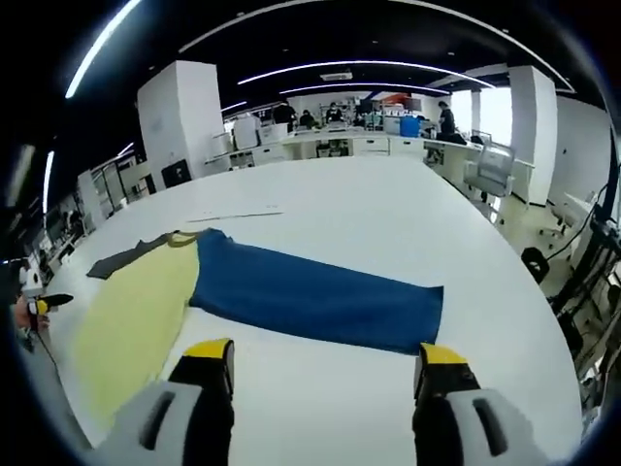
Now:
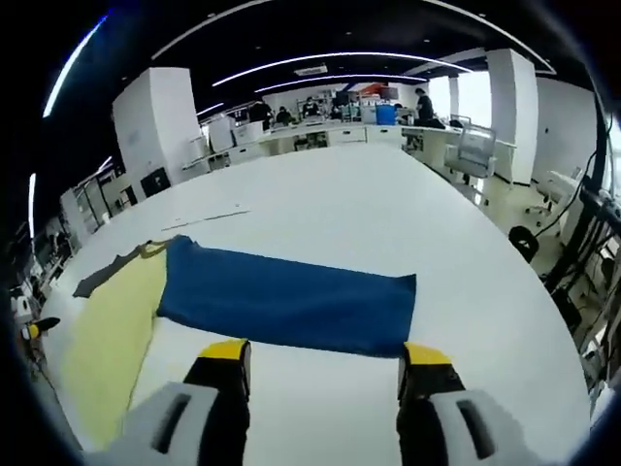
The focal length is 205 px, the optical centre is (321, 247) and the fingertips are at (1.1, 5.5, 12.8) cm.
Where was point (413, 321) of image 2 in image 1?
[440, 328]
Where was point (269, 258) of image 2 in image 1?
[305, 259]
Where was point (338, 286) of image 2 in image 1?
[370, 291]
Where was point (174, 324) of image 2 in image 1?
[207, 315]
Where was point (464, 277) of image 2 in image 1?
[481, 291]
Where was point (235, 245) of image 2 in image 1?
[269, 243]
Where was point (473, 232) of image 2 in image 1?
[489, 250]
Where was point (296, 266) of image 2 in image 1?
[331, 269]
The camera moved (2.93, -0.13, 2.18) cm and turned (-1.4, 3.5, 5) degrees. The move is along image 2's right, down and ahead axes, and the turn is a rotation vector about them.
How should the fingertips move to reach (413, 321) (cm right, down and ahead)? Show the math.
In image 1: (440, 328)
Lens distortion: too large to triangulate
Estimated depth ≈ 15.9 cm
Right of the camera ≈ 8.1 cm
Down from the camera ≈ 6.5 cm
Offset = (right, down, depth) − fingertips = (8.1, 6.5, 15.9) − (1.1, 5.5, 12.8) = (7.0, 1.0, 3.1) cm
Between the fingers? no
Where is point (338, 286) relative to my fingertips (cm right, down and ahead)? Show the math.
In image 1: (370, 291)
Lens distortion: too large to triangulate
Estimated depth ≈ 20.5 cm
Right of the camera = (x − centre x) × depth ÷ focal length = (338 − 321) × 20.5 ÷ 205 = 1.7 cm
Down from the camera = (y − centre y) × depth ÷ focal length = (286 − 247) × 20.5 ÷ 205 = 3.9 cm
Offset = (right, down, depth) − fingertips = (1.7, 3.9, 20.5) − (1.1, 5.5, 12.8) = (0.6, -1.6, 7.7) cm
Between the fingers? no
